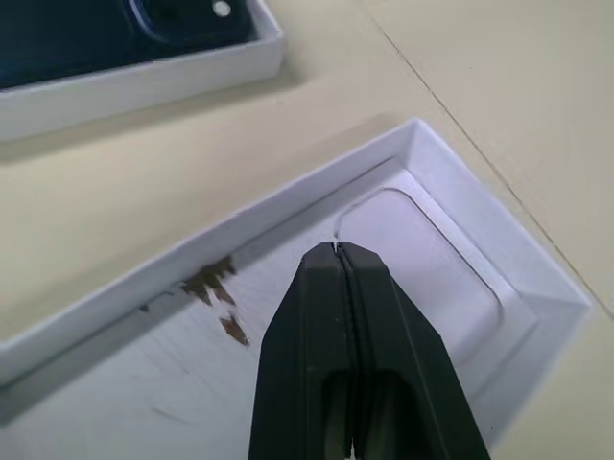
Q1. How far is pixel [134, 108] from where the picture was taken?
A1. 0.153 m

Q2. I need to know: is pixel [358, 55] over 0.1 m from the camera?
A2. Yes

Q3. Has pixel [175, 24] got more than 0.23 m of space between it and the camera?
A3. No

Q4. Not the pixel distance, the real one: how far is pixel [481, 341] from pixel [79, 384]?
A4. 0.140 m

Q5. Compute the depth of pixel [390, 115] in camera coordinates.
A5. 0.196 m

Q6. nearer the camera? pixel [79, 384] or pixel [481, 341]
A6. Pixel [79, 384]

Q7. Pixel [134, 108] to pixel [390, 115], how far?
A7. 0.122 m

